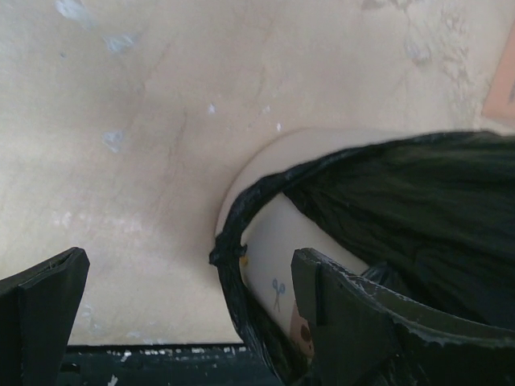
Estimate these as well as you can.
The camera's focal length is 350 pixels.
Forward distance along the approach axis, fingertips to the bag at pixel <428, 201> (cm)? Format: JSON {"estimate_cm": 1.9}
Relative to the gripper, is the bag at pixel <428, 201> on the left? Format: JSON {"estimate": false}
